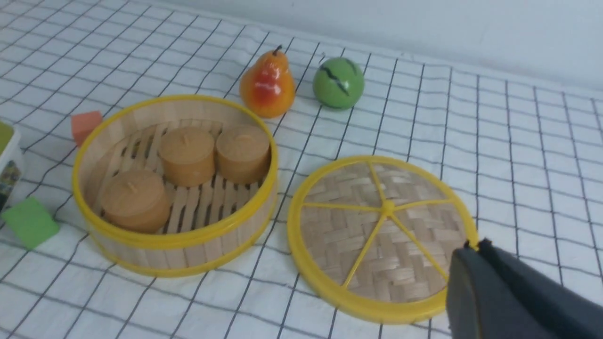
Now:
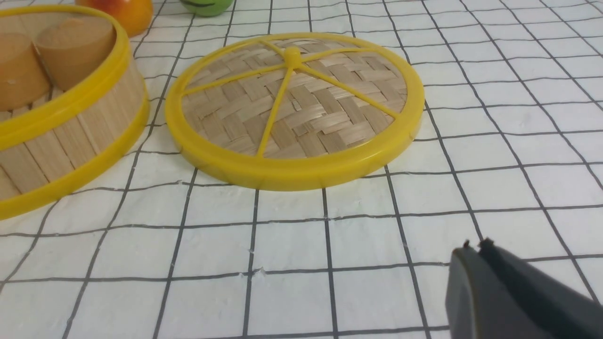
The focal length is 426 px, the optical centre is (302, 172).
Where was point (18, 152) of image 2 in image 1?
[196, 248]
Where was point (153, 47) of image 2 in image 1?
[287, 135]
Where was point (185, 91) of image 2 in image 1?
[303, 203]
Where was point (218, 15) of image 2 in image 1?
[340, 109]
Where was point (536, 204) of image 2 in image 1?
out of view
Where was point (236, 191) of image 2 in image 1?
[321, 306]
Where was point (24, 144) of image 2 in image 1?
[201, 245]
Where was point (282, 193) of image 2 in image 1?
[353, 318]
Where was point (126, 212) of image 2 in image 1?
[249, 300]
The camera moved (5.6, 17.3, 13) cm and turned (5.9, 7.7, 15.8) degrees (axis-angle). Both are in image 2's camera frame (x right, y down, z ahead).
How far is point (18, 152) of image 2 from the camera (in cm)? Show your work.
In image 1: (196, 248)
Lens distortion: small
With the camera's turn undone = (196, 248) rotated by (-5.9, -7.7, -15.8) degrees = (163, 334)
Shift in y = 334 - 152 = 182 px
Pixels from centre = 334 - 172 = 162 px
Depth = (focal length * move down - pixels from centre * move ahead) / shift = (426 * 17.3 - 162 * 13) / 182 = (7369.8 - 2106) / 182 = 5263.8 / 182 = 28.9 cm
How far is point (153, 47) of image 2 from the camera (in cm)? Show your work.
In image 1: (287, 135)
Lens distortion: small
With the camera's turn undone = (287, 135) rotated by (-5.9, -7.7, -15.8) degrees = (226, 192)
Shift in y = 192 - 47 = 145 px
Pixels from centre = 192 - 172 = 20 px
Depth = (focal length * move down - pixels from centre * move ahead) / shift = (426 * 17.3 - 20 * 13) / 145 = (7369.8 - 260) / 145 = 7109.8 / 145 = 49.0 cm
